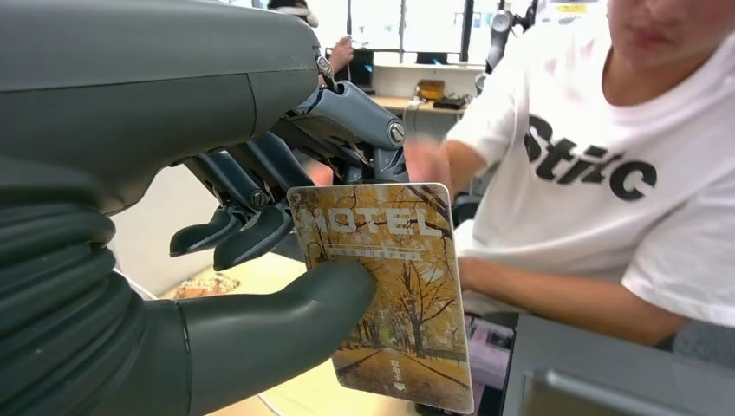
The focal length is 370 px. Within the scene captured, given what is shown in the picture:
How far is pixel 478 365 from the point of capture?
393mm

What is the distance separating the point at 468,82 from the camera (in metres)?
2.533
